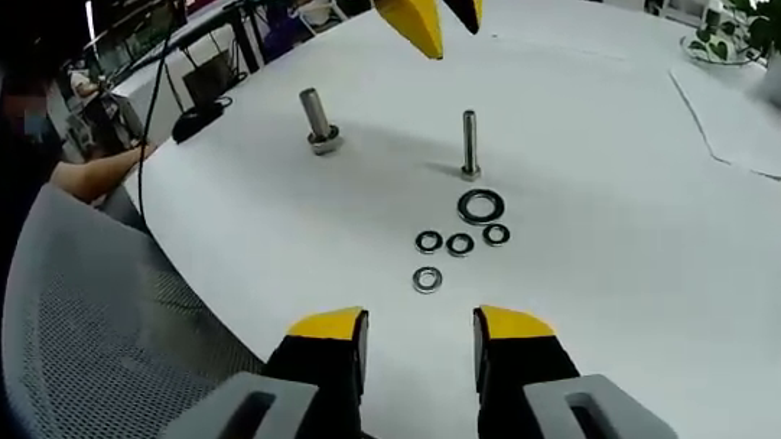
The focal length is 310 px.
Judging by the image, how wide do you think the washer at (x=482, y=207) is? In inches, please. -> 1.5 in.
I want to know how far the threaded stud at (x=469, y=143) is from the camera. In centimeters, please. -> 23.5 cm.
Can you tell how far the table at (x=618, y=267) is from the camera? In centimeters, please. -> 16.5 cm.
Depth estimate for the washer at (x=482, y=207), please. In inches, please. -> 9.0 in.
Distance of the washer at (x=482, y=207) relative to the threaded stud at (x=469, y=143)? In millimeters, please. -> 50 mm.
